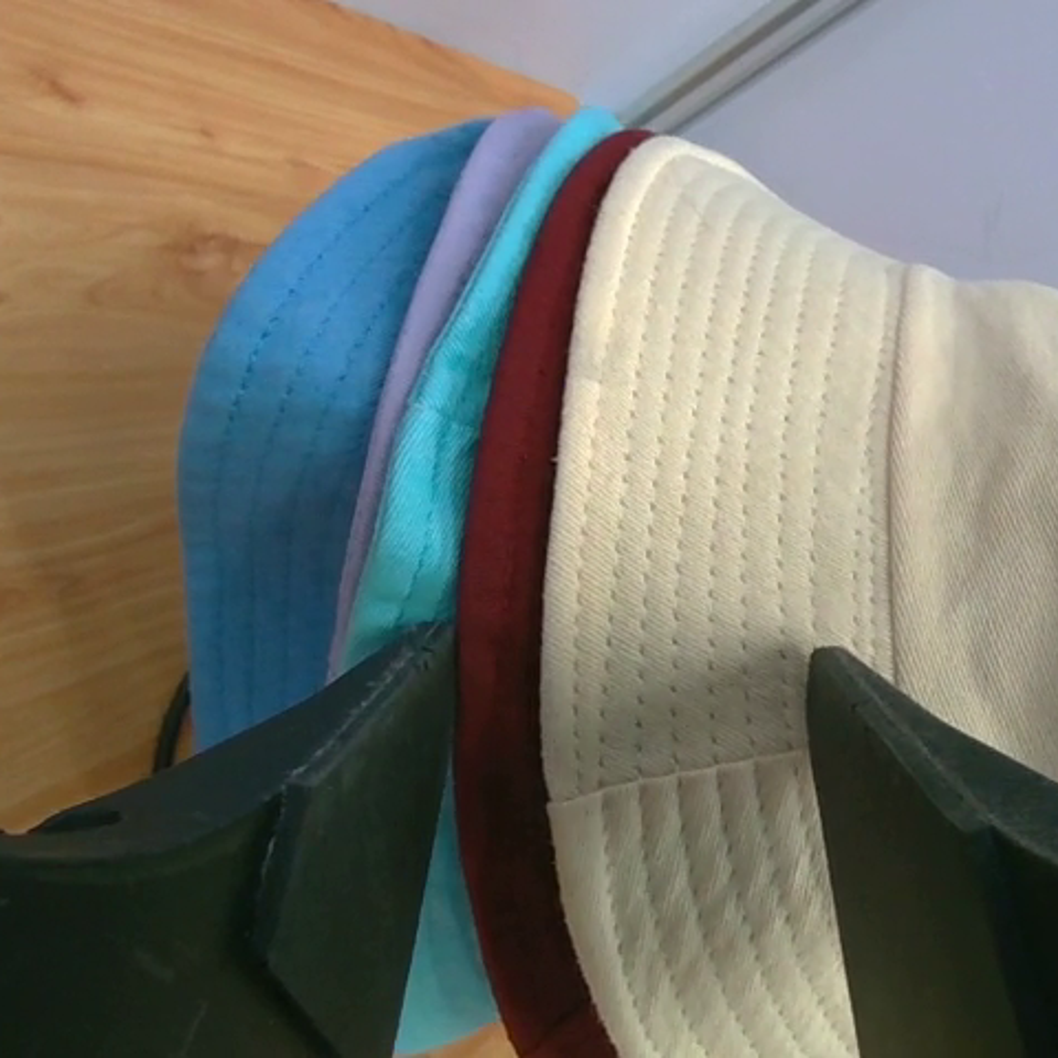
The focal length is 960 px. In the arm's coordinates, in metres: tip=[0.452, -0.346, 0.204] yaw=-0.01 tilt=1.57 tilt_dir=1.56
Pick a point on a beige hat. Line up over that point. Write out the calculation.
Beige hat: pixel (999, 483)
Where the gripper would land: (631, 656)
Error right in the image: about 0.023 m
Error up in the image: about 0.021 m
Image right, in the arm's axes = (cos(yaw), sin(yaw)) = (cos(-0.01), sin(-0.01)) = (1.000, -0.010)
Image up, in the arm's axes = (-sin(yaw), cos(yaw)) = (0.010, 1.000)
Move = error right * image right + error up * image up = 0.023 * (1.000, -0.010) + 0.021 * (0.010, 1.000) = (0.023, 0.021) m
New position = tip + move = (0.452, -0.346) + (0.023, 0.021) = (0.475, -0.325) m
Length of the move = sqrt(0.023^2 + 0.021^2) = 0.031 m
Lined up before moving (within 0.02 m)? 0.031 >= 0.02, so no
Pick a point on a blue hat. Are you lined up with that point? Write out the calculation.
Blue hat: pixel (285, 386)
Where the gripper would land: (631, 656)
Error right in the image: about -0.056 m
Error up in the image: about 0.033 m
Image right, in the arm's axes = (cos(yaw), sin(yaw)) = (cos(-0.01), sin(-0.01)) = (1.000, -0.010)
Image up, in the arm's axes = (-sin(yaw), cos(yaw)) = (0.010, 1.000)
Move = error right * image right + error up * image up = -0.056 * (1.000, -0.010) + 0.033 * (0.010, 1.000) = (-0.056, 0.034) m
New position = tip + move = (0.452, -0.346) + (-0.056, 0.034) = (0.396, -0.312) m
Length of the move = sqrt((-0.056)^2 + 0.034^2) = 0.066 m
Lined up (within 0.02 m)? 0.066 >= 0.02, so no
